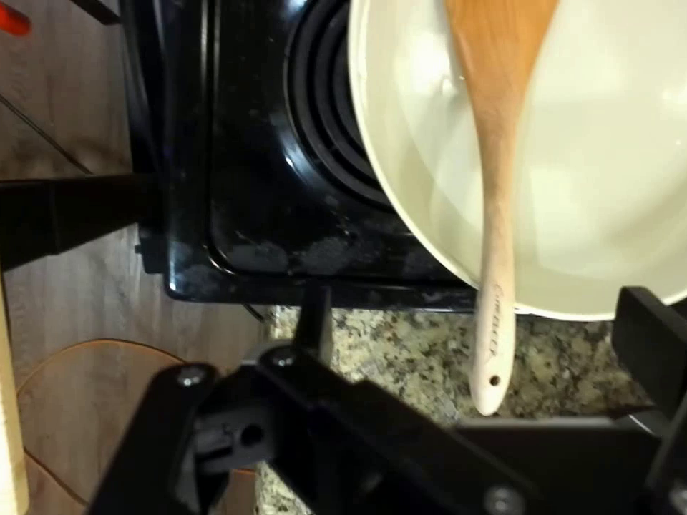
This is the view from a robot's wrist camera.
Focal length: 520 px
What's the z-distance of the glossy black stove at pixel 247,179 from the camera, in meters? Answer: 0.337 meters
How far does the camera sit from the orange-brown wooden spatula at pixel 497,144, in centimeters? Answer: 28.3 centimeters
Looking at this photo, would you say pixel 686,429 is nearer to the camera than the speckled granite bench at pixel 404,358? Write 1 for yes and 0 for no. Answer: 1
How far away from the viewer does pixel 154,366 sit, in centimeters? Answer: 130.8 centimeters
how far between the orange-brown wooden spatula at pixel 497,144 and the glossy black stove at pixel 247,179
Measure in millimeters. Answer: 155 millimeters
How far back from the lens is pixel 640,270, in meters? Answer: 0.334 meters
